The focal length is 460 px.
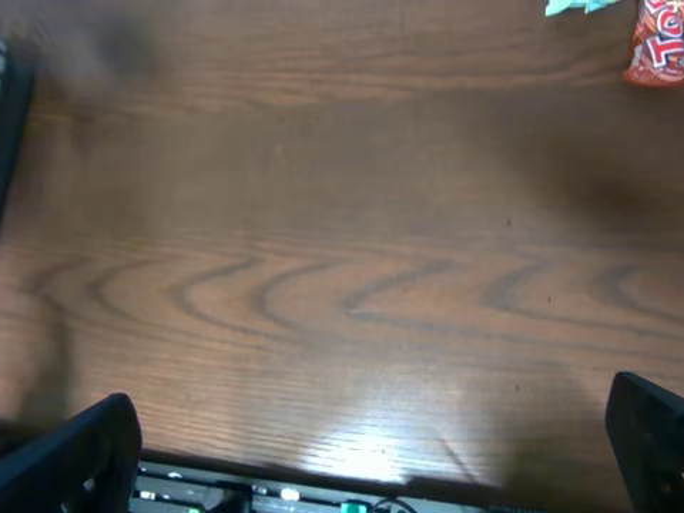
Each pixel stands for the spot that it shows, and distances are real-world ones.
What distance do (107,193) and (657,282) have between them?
1.958 ft

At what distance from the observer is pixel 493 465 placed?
0.389 m

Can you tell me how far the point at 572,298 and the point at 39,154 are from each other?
66.6 cm

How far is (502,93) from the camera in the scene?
1.505 feet

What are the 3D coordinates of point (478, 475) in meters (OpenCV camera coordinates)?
(0.117, 0.188, 0.391)

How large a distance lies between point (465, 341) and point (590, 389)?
0.361 ft

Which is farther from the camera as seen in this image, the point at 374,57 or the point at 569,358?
the point at 374,57

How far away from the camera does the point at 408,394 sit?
0.423m

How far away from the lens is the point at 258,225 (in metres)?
0.505

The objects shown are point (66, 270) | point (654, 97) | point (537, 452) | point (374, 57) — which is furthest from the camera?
point (66, 270)

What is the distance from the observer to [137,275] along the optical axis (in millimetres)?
536

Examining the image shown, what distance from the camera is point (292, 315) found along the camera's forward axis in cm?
47.1

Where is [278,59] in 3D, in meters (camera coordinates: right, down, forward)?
(-0.074, -0.233, 0.546)

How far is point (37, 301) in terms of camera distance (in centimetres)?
56.9

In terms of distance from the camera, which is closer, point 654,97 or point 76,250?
point 654,97

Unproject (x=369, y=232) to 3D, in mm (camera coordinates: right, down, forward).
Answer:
(29, -24, 467)

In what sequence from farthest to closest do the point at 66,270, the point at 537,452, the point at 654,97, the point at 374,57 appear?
the point at 66,270, the point at 374,57, the point at 654,97, the point at 537,452

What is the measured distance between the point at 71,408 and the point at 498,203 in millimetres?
507

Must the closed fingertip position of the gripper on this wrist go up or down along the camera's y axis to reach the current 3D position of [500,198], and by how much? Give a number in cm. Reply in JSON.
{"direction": "up", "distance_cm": 9.0}

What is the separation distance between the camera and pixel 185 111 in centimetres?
56.7

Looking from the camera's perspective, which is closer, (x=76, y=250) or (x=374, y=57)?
(x=374, y=57)

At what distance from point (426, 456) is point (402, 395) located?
5.6 cm

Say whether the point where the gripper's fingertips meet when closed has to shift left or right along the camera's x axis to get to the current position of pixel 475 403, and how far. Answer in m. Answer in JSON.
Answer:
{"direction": "right", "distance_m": 0.114}

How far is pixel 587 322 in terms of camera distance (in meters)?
0.392

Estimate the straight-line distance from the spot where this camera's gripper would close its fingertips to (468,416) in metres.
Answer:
0.344

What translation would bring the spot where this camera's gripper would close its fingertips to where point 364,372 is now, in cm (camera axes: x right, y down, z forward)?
(1.8, 7.5, 34.3)

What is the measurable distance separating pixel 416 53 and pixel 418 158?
12.3 cm
